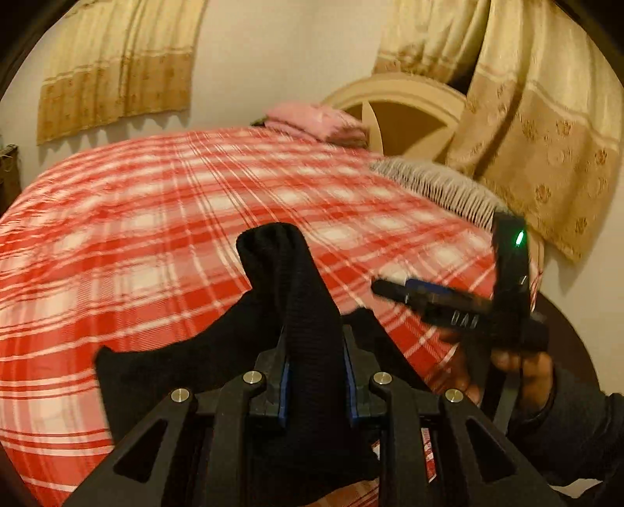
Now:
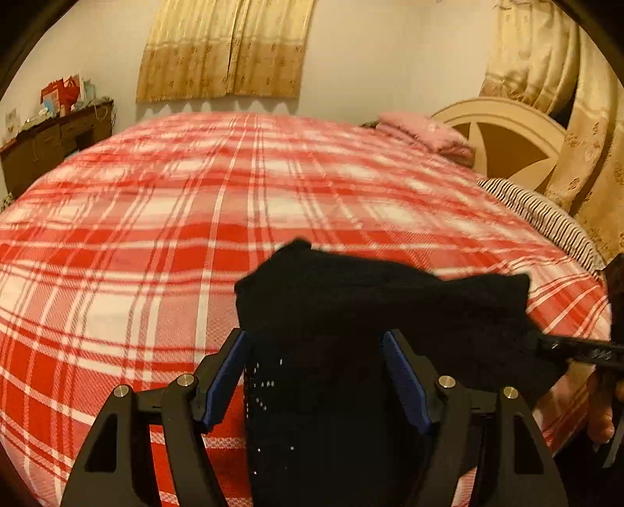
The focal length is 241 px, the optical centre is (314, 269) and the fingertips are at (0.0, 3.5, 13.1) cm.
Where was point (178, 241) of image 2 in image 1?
[74, 341]
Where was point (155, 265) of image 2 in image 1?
[65, 368]
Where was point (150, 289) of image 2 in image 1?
[68, 389]
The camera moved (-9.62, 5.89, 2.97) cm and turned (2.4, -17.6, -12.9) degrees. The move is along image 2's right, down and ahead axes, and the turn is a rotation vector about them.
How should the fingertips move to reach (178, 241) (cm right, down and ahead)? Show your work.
Match in image 1: (74, 341)
Lens distortion: too large to triangulate
Depth by eye: about 20.1 cm
Right of the camera: about -12.9 cm
Down from the camera: about -2.6 cm
From the fingertips = (right, down, depth) - fingertips = (-12.9, -2.6, 20.1) - (0.0, 3.5, 13.1) = (-12.9, -6.1, 7.0) cm
Between the fingers? no
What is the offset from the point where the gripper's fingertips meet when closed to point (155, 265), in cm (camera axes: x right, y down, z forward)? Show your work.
Match in image 1: (65, 368)
Lens distortion: too large to triangulate
Depth by eye: about 17.4 cm
Right of the camera: about -13.7 cm
Down from the camera: about -0.3 cm
From the fingertips = (right, down, depth) - fingertips = (-13.7, -0.3, 17.4) - (0.0, 3.5, 13.1) = (-13.7, -3.8, 4.3) cm
Between the fingers? no
